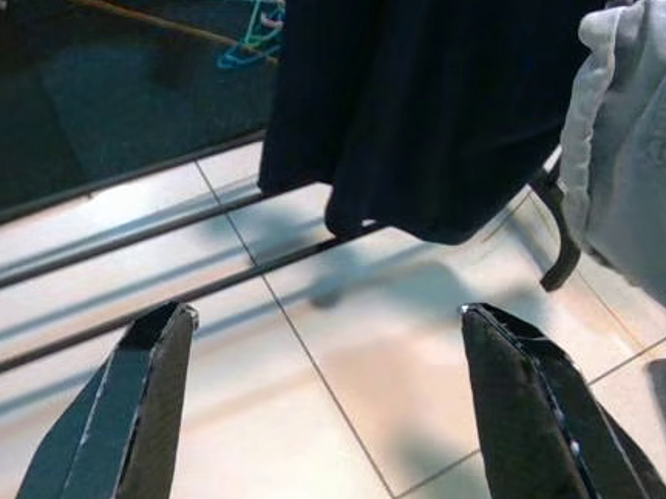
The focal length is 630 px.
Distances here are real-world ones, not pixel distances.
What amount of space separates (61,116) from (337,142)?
64.1 cm

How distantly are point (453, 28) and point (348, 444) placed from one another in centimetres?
55.6

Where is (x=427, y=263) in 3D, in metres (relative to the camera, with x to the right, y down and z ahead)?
(0.149, 0.021, 1.023)

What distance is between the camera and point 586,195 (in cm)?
35.0

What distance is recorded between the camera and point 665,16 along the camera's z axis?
0.29 metres

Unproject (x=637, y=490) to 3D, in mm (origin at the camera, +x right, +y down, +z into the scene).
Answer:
(33, 26, 71)

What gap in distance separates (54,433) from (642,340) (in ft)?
3.43

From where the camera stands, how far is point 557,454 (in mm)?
78

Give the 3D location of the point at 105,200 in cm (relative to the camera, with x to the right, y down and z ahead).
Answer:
(-37.5, -8.2, 101.3)

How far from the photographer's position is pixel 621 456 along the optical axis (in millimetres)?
75

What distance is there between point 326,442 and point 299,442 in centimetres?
3.7

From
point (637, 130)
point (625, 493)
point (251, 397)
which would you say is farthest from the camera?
point (251, 397)

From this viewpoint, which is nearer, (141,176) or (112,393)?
(112,393)

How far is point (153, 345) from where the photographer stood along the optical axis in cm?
8.8

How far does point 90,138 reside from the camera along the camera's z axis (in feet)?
3.56

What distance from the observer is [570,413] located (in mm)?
81

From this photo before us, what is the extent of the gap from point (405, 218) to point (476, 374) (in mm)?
663

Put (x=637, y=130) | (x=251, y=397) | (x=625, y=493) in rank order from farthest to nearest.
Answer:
(x=251, y=397) → (x=637, y=130) → (x=625, y=493)

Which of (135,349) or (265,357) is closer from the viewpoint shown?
(135,349)

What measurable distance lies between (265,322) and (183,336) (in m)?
0.84

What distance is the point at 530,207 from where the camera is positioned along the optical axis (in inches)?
43.74

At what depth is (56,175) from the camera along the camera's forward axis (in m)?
1.03

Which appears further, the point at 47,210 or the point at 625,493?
the point at 47,210
